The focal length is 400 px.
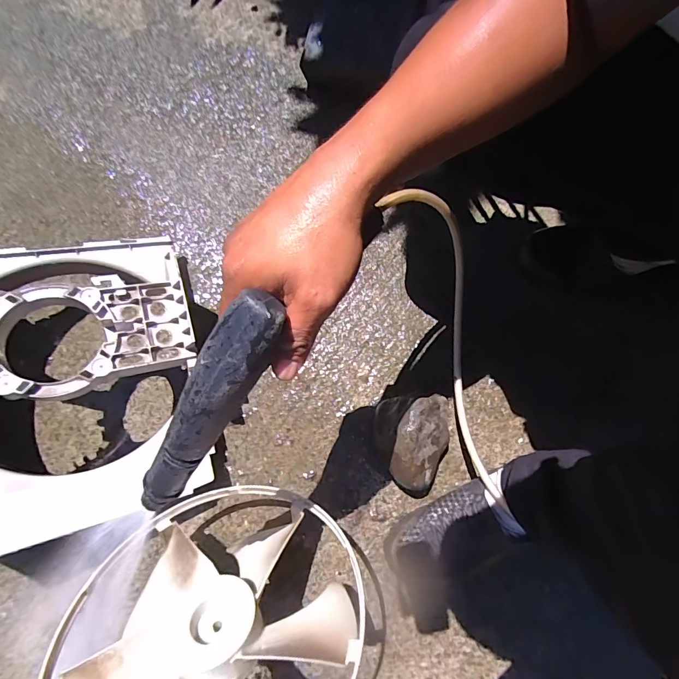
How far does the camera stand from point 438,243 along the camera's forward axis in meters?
0.699

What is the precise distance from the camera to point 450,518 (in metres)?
0.544

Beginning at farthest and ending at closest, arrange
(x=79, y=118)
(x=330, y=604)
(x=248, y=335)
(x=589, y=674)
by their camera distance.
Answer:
1. (x=79, y=118)
2. (x=589, y=674)
3. (x=330, y=604)
4. (x=248, y=335)

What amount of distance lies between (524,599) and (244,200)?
78.0cm

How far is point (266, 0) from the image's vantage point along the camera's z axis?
0.831 meters

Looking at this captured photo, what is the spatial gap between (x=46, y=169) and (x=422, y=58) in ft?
2.479

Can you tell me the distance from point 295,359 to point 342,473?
1.301 feet

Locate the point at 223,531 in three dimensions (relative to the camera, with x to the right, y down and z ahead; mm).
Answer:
(-173, 287, 590)

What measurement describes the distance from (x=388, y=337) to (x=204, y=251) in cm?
35.2

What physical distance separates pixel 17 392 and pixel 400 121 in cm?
47.1

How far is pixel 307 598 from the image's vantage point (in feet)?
1.894

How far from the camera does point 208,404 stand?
0.259 metres

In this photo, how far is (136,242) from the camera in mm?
627

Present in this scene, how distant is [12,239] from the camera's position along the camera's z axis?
2.280 ft

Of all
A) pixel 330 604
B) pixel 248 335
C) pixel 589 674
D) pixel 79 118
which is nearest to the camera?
pixel 248 335

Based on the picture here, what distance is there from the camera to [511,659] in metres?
0.565

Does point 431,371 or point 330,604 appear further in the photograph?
point 431,371

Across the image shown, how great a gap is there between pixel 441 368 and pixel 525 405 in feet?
0.554

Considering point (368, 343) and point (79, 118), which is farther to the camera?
point (79, 118)

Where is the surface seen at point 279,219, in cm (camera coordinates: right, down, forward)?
(-3.7, -7.4, 24.3)

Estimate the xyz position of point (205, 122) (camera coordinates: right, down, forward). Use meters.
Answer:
(-0.254, -0.412, 0.751)

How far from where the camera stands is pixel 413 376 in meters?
0.643

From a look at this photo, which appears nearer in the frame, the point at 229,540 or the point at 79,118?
the point at 229,540
